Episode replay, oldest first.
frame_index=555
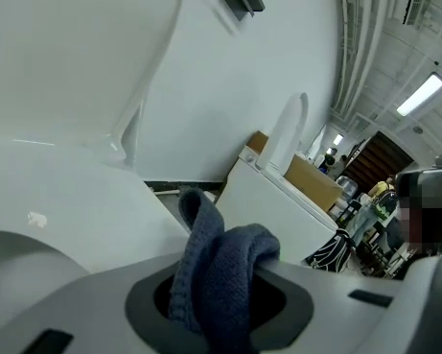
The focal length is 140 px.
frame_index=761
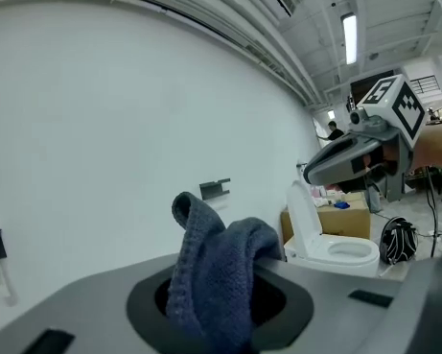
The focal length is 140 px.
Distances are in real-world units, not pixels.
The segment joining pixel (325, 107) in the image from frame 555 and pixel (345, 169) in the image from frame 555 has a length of 2.262 m.
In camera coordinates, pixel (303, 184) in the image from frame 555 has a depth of 0.952 m.
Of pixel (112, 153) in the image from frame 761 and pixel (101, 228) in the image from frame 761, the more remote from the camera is pixel (112, 153) in the image from frame 761.
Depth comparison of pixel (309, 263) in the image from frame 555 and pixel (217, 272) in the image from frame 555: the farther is pixel (309, 263) in the image from frame 555.
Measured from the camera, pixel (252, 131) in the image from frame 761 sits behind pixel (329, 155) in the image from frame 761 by 1.127 m.
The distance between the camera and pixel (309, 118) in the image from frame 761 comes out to 3.581 m.
